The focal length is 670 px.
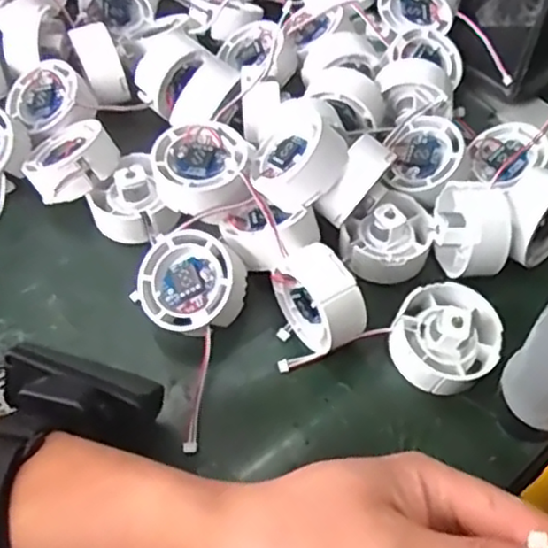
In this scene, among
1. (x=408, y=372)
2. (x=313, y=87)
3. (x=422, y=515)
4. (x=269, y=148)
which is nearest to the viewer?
(x=422, y=515)

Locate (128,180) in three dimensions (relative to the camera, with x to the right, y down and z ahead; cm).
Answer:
(-8.6, -5.6, 40.2)

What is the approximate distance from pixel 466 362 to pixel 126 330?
0.610 ft

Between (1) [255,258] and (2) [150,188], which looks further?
(2) [150,188]

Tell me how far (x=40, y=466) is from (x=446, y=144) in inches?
11.36

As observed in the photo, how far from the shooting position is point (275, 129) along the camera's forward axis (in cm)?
40.3

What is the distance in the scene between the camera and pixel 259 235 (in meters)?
0.369

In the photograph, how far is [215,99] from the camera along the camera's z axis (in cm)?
42.7

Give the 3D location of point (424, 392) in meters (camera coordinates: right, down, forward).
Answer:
(0.079, 0.062, 0.350)

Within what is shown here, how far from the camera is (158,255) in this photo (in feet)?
1.205

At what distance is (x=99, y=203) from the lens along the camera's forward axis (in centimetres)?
41.5

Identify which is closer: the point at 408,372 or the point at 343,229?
the point at 408,372

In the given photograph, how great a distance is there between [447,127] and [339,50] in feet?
0.307

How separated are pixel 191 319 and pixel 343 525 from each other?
6.32 inches

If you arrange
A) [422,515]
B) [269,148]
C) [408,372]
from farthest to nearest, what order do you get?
[269,148] > [408,372] > [422,515]

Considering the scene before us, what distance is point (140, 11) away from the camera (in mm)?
504

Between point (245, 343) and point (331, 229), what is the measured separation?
8.6 cm

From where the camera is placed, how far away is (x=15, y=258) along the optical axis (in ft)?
1.340

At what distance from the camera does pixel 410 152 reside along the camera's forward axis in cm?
41.9

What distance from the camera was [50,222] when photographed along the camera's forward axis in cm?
42.4

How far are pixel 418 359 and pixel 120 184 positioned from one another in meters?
0.201

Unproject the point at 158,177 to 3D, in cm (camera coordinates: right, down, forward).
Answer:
(-6.9, -5.8, 40.5)

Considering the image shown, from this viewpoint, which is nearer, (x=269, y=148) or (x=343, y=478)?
(x=343, y=478)
